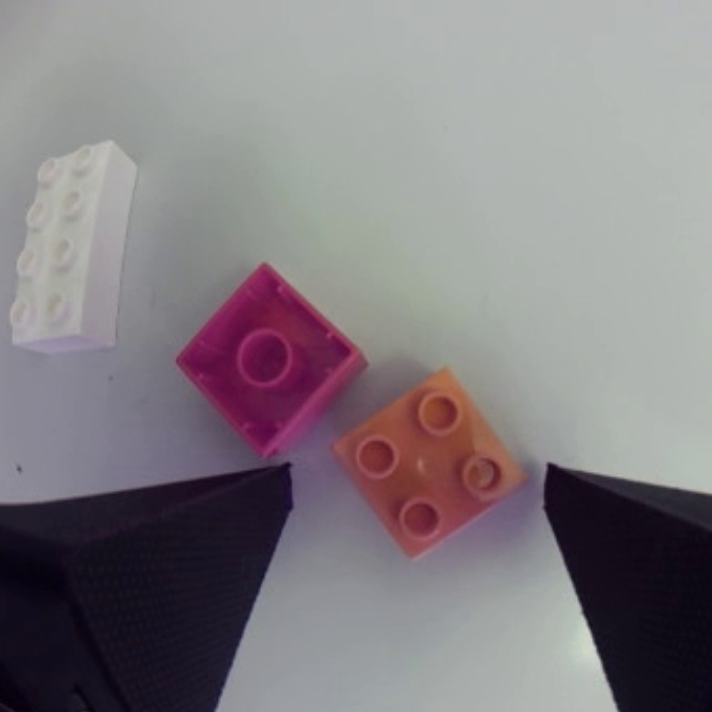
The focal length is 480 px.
Please give distance of the pink brick located at x=269, y=360 from the long white brick located at x=72, y=248. I need it in centimeters. Answer in a sentence.
Taking depth into account, the pink brick located at x=269, y=360 and the long white brick located at x=72, y=248 are 7 cm apart.

Hey, how wide's the orange square brick located at x=427, y=456 (centimeters)? Answer in a sentence.
The real-world width of the orange square brick located at x=427, y=456 is close to 3 cm.

